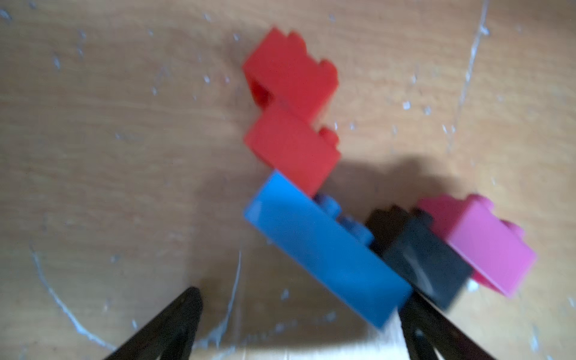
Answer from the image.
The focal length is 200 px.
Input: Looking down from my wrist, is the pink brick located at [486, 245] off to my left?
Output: nope
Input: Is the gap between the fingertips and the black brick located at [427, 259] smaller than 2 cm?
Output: nope
